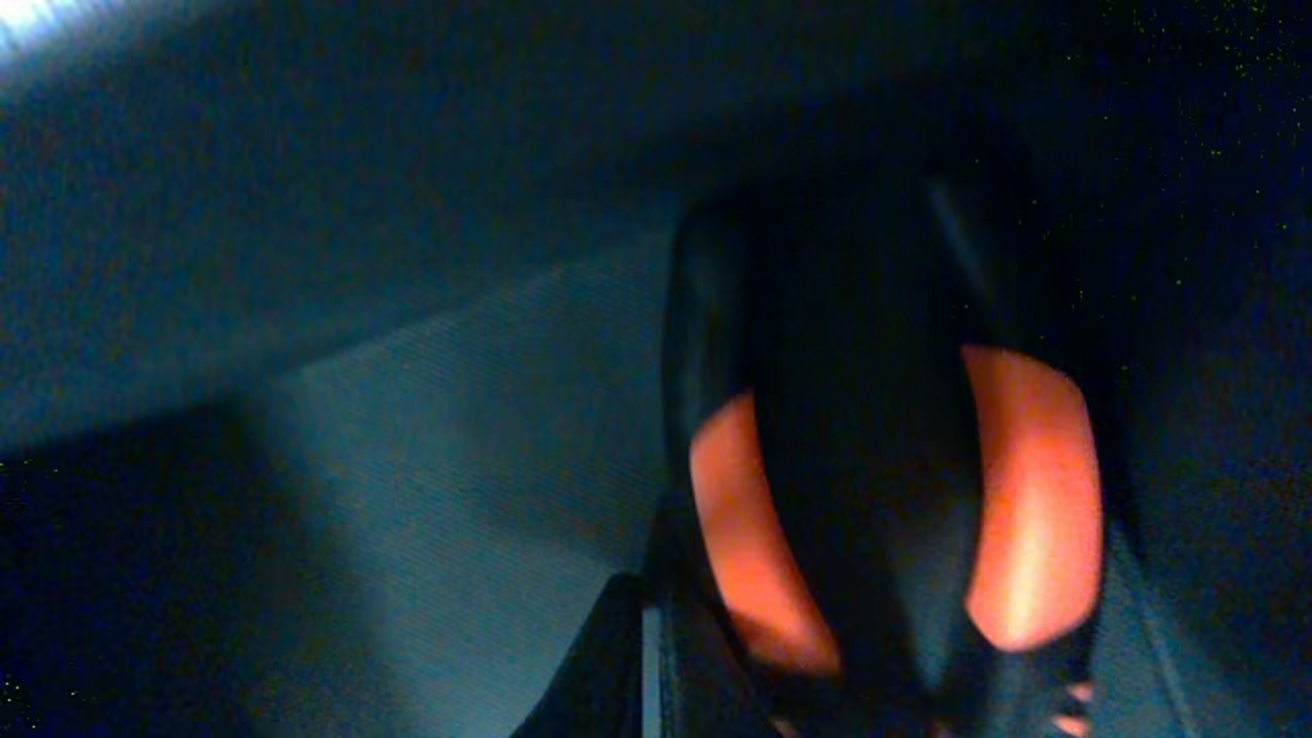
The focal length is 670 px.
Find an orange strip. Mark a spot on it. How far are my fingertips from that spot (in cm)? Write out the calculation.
Where the fingertips would meet: pixel (648, 611), depth ≈ 9.5 cm
Orange strip: pixel (782, 626), depth ≈ 8.2 cm
Ahead = object depth - fingertip depth = 8.2 - 9.5 = -1.3 cm
Right of the fingertips ≈ 1.7 cm
Down from the fingertips ≈ -0.3 cm
Total distance = √(ahead² + right² + down²) = √((-1.3)² + 1.7² + (-0.3)²) = 2.2 cm
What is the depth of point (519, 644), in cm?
10.6
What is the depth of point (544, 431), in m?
0.103
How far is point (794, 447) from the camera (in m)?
0.093
